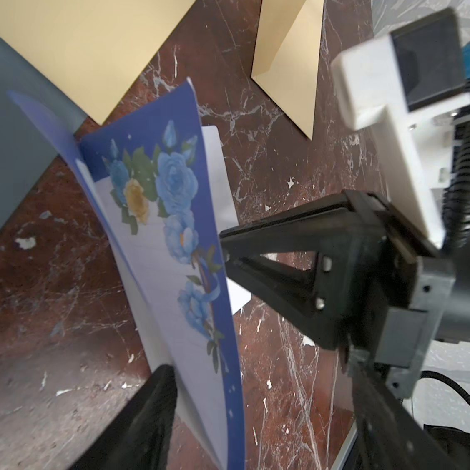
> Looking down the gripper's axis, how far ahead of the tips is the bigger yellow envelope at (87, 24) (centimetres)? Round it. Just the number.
10
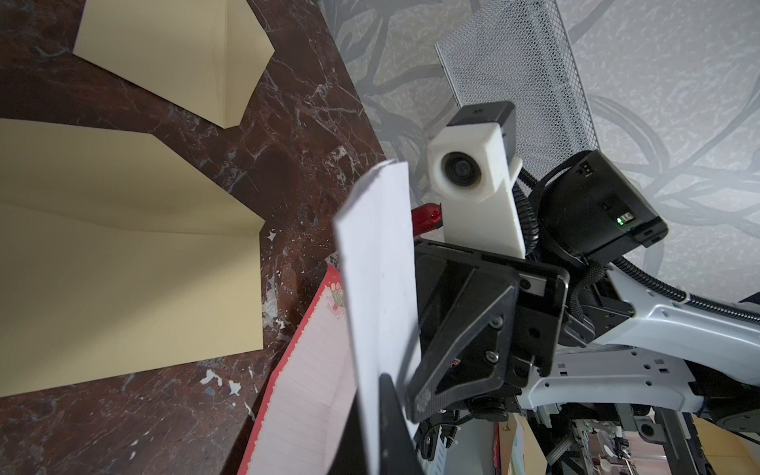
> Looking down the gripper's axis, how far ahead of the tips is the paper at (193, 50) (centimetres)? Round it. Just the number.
28
